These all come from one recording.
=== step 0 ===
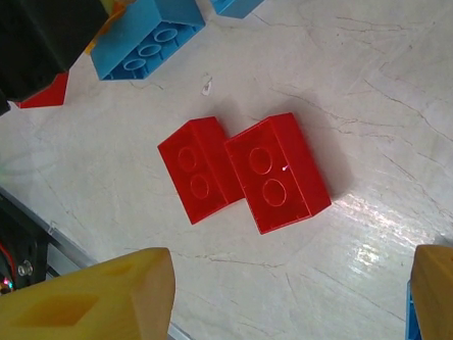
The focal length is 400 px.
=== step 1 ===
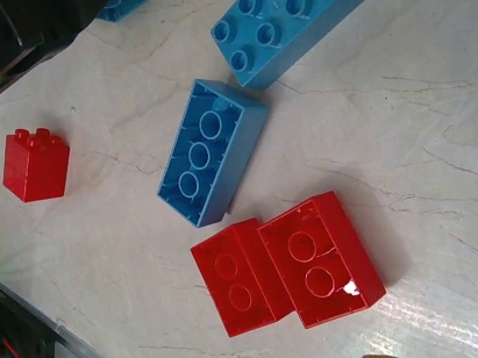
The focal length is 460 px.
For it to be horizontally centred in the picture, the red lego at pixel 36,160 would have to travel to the right.
